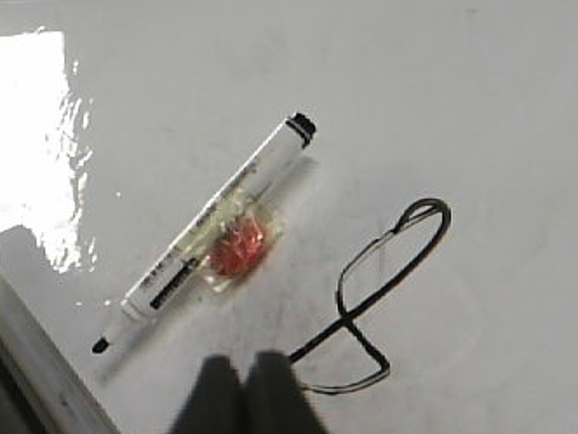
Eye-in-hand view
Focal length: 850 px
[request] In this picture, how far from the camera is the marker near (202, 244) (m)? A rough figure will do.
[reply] 0.38 metres
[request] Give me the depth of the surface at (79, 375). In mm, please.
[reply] 400 millimetres
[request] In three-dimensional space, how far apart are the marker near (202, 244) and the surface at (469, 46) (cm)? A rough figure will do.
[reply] 15 centimetres
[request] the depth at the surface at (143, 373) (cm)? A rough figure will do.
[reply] 38 centimetres
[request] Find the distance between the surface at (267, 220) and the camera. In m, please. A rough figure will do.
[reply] 0.39 metres
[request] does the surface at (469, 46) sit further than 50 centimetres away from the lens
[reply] No
